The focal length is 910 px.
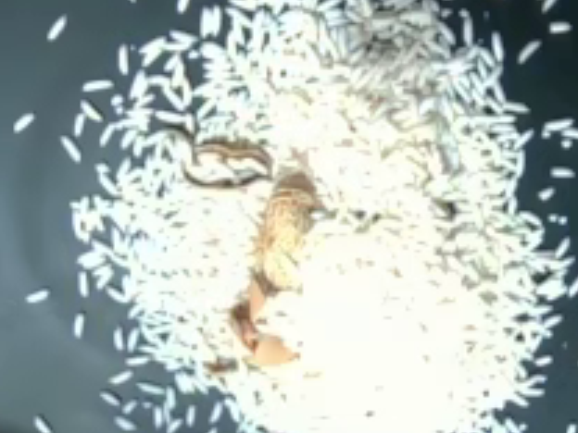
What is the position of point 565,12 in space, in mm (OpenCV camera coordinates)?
(64, -47, 207)

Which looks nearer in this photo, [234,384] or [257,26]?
[257,26]

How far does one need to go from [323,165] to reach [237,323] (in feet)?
0.150

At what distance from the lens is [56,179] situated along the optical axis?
22.3 cm

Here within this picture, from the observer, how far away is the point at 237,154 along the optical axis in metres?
0.217

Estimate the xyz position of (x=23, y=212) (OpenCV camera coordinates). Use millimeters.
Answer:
(-64, -1, 226)

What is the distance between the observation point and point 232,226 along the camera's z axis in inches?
8.68

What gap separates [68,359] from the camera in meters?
0.235

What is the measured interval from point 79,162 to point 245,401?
0.073 metres

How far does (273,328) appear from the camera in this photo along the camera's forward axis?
0.226 metres

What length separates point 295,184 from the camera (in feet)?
0.709

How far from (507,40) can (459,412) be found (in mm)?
95

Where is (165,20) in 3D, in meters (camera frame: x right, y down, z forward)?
(-0.028, -0.044, 0.212)

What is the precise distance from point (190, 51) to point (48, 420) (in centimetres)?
10.3

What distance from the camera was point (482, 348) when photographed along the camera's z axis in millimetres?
226

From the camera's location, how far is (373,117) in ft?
0.696

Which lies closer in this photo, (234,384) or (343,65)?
(343,65)

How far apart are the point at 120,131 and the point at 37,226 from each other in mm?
32

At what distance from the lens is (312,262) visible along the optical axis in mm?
220

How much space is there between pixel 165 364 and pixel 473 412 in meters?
0.081
